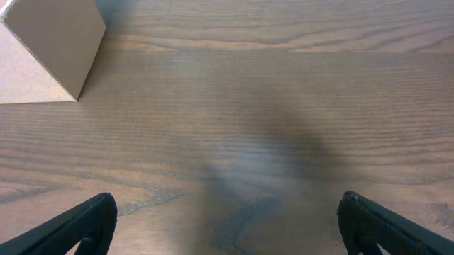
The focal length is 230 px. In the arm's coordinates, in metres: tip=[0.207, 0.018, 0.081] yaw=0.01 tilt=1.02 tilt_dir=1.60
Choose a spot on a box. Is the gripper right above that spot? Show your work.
Box: at (52, 29)
Where the gripper would land: (229, 241)
Offset right in the image ≈ -0.163 m
Offset up in the image ≈ 0.171 m
Image right, in the arm's axes = (cos(yaw), sin(yaw)) = (cos(0.01), sin(0.01)) = (1.000, 0.010)
Image up, in the arm's axes = (-sin(yaw), cos(yaw)) = (-0.010, 1.000)
Move = offset right × image right + offset up × image up = -0.163 × (1.000, 0.010) + 0.171 × (-0.010, 1.000) = (-0.165, 0.169) m
New position = tip + move = (0.207, 0.018) + (-0.165, 0.169) = (0.042, 0.187) m
Distance to move = √((-0.165)² + 0.169²) = 0.236 m
Lined up (within 0.02 m)? 0.236 ≥ 0.02, so no
